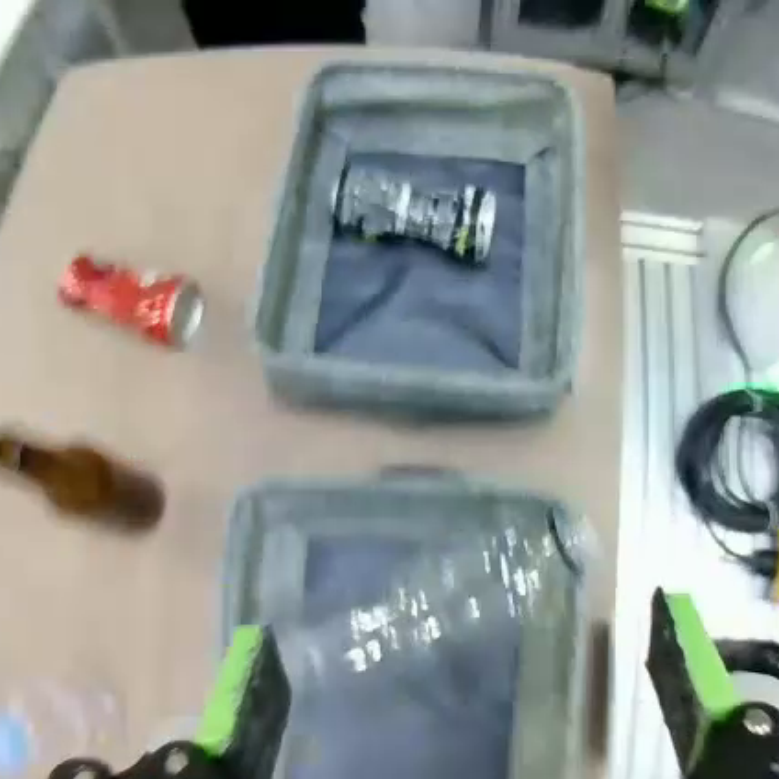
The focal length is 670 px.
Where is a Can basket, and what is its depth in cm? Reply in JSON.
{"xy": [405, 381], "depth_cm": 42.7}
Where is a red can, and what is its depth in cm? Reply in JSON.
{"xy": [129, 300], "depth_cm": 48.6}
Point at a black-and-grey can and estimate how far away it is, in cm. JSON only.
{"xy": [412, 206], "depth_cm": 50.5}
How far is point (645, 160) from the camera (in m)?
1.555
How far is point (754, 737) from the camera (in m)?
0.089
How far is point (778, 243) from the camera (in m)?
0.594
